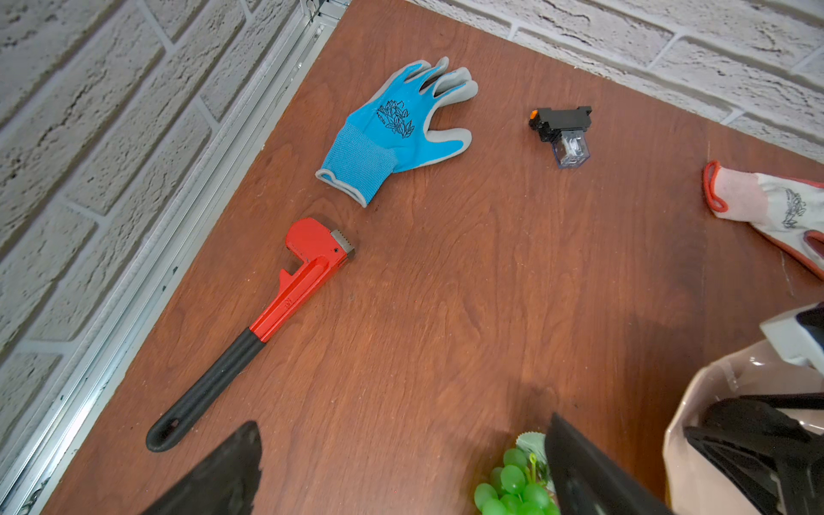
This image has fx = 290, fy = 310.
Q1. If you removed whichever of the green grapes seen at (513, 490) or the red pipe wrench seen at (303, 277) is further left in the image, which would remain? Return JSON.
A1. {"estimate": "the green grapes"}

Q2. Scanning upward from the bottom edge of the image, which of the red pipe wrench seen at (303, 277) or the green grapes seen at (513, 490) do you hit first? Return JSON.
A2. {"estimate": "the green grapes"}

Q3. If a vertical line is drawn on the image halfway between the green grapes seen at (513, 490) and the red pipe wrench seen at (303, 277), is the green grapes seen at (513, 490) to its right or left? Return JSON.
A3. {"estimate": "right"}

